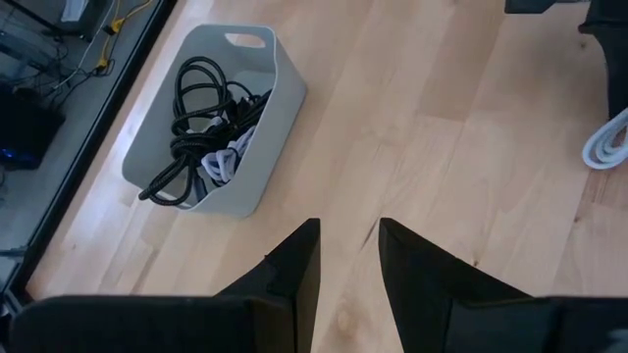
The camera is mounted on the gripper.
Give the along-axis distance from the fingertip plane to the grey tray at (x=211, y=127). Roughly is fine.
Around 246 millimetres
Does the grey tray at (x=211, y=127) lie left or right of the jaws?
Left
